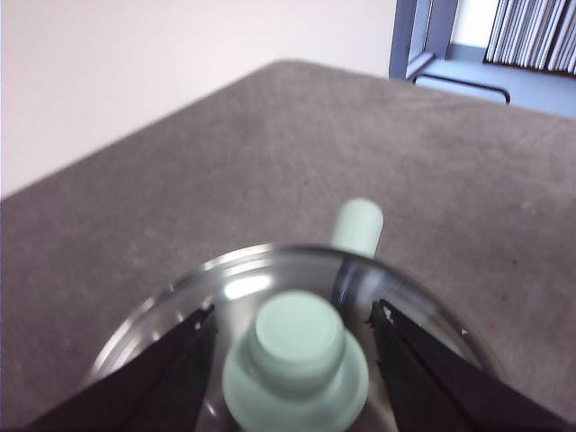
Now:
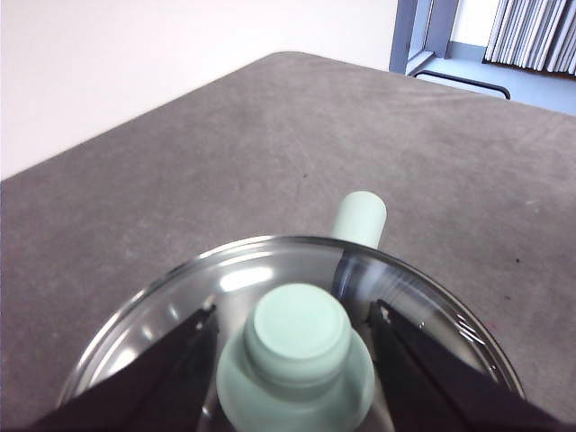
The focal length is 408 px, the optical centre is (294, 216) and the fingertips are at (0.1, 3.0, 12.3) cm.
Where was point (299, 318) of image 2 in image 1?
[296, 325]
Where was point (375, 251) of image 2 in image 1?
[371, 261]
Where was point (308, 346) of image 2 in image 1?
[304, 349]
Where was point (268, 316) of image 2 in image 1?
[269, 322]
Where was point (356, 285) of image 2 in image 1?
[356, 291]
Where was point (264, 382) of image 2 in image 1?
[265, 382]
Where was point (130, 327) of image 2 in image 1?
[140, 333]
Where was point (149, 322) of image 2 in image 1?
[158, 328]
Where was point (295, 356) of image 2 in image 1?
[293, 359]
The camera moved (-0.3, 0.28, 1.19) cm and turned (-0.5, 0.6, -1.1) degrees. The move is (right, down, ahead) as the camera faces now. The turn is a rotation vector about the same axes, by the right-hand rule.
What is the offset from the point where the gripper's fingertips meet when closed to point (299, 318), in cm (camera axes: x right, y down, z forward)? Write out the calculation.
Same point in image 1: (296, 325)
Lens distortion: small
With the camera's turn undone = (296, 325) rotated by (0.5, -0.6, 1.1) degrees = (290, 321)
Parallax in x = 290 - 299 = -9 px, too small to triangulate
Estimated depth ≈ 11.7 cm
Right of the camera = (x - centre x) · depth / focal length = (299 - 294) · 11.7 / 408 = 0.1 cm
Down from the camera = (y - centre y) · depth / focal length = (318 - 216) · 11.7 / 408 = 2.9 cm
From the fingertips = (right, down, depth) - fingertips = (0.1, 2.9, 11.7) - (0.1, 3.0, 12.3) = (0.0, -0.1, -0.6) cm
Between the fingers? yes
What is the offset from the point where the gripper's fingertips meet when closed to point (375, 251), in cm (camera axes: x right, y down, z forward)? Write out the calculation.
Same point in image 1: (371, 261)
Lens distortion: small
With the camera's turn undone = (371, 261) rotated by (0.5, -0.6, 1.1) degrees = (366, 259)
Parallax in x = 366 - 375 = -9 px, too small to triangulate
Estimated depth ≈ 19.6 cm
Right of the camera = (x - centre x) · depth / focal length = (375 - 294) · 19.6 / 408 = 3.9 cm
Down from the camera = (y - centre y) · depth / focal length = (251 - 216) · 19.6 / 408 = 1.7 cm
From the fingertips = (right, down, depth) - fingertips = (3.9, 1.7, 19.6) - (0.1, 3.0, 12.3) = (3.8, -1.3, 7.3) cm
Between the fingers? no
